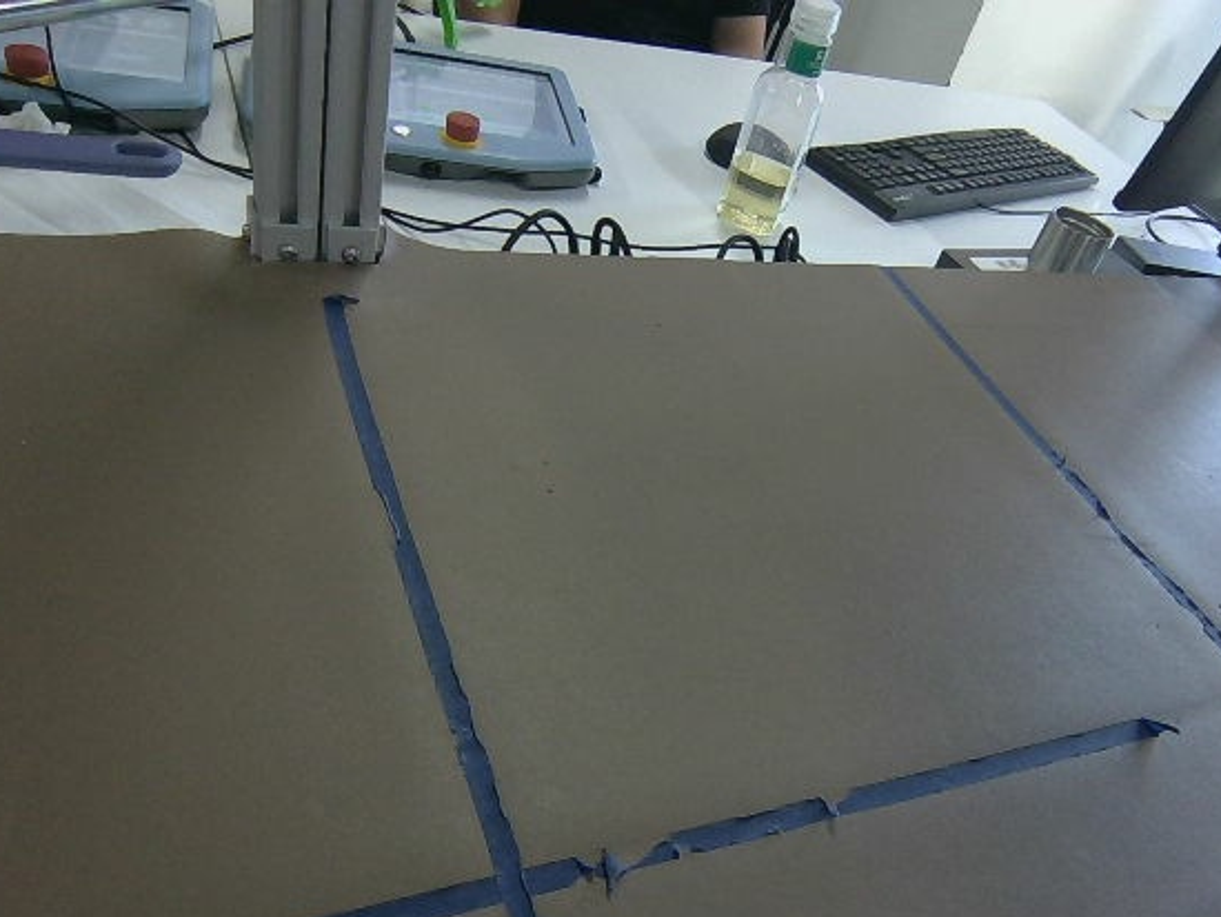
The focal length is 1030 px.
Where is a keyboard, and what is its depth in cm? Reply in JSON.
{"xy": [917, 176], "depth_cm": 112.9}
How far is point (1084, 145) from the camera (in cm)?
139.9
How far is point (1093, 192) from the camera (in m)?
1.280
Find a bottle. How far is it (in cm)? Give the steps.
Pixel: (784, 105)
Opposite edges: (752, 103), (815, 124)
Size in the image = sqrt((815 - 752)^2 + (124 - 103)^2) = 66 px
Physical size ≈ 5.9 cm
Distance = focal length * physical size / size in the image = 1030 * 5.9 / 66 = 92.1 cm
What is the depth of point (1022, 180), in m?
1.204
